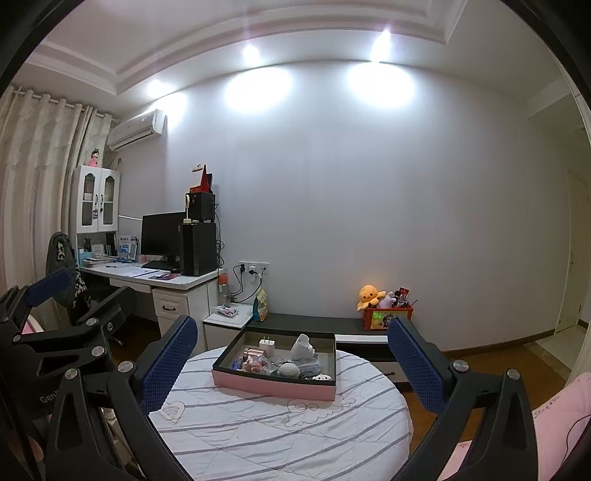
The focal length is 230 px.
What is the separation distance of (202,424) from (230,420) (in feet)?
0.186

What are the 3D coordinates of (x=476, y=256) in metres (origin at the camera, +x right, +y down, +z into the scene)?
(1.489, 0.022, 1.377)

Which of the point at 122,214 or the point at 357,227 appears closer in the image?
the point at 357,227

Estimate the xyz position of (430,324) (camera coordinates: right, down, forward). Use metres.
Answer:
(1.107, 0.562, 1.506)

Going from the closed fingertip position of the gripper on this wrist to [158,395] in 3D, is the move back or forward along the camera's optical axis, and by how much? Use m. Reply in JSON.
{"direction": "back", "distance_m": 0.061}

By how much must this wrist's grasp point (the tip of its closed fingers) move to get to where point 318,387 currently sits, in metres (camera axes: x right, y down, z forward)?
(0.057, 0.240, 0.281)

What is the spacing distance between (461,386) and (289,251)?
1.599 m

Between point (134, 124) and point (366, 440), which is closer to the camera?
point (366, 440)

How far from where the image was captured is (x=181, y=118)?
173.7cm

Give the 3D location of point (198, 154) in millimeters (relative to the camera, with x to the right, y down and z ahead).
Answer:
(-792, -852, 1723)

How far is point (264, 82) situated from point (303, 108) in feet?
1.583

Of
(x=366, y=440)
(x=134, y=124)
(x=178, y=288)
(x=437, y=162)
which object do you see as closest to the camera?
(x=366, y=440)

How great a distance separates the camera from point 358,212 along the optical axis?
1.533m

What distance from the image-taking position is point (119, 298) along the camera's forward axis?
11.0cm

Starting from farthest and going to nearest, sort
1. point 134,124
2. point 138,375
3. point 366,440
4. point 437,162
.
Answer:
point 134,124 > point 437,162 > point 366,440 > point 138,375

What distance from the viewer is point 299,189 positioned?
1.596 meters

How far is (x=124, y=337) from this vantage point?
5.540 feet

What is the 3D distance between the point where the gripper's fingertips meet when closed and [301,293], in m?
1.563

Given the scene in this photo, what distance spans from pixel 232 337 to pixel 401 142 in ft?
6.039

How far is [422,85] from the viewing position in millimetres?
1316

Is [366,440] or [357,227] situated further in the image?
[357,227]

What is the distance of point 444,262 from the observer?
56.74 inches

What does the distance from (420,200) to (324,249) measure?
2.677 ft

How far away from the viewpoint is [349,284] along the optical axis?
1.595 meters

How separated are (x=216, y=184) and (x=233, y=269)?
700 mm

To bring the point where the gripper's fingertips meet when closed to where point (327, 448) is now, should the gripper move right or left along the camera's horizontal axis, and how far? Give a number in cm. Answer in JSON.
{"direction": "right", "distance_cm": 6.1}

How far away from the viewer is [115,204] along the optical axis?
1.941m
